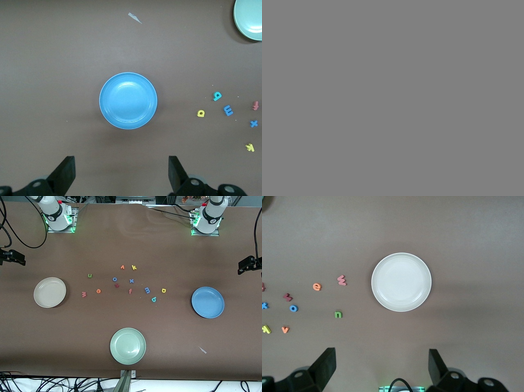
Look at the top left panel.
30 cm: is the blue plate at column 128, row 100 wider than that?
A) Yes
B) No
B) No
